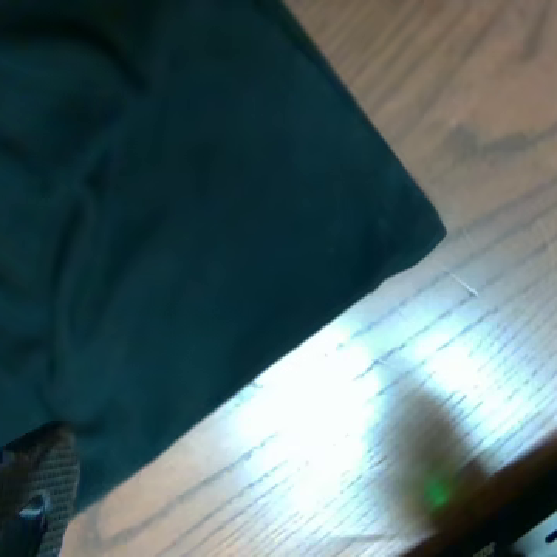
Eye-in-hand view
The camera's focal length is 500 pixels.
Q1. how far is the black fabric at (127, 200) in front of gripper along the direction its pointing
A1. 162 millimeters

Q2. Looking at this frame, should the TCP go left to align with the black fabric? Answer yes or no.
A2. Yes

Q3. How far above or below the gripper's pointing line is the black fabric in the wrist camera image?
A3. 4 millimeters up

